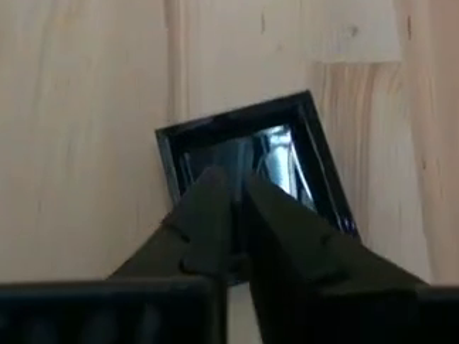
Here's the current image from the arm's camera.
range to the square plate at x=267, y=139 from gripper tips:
3 inches
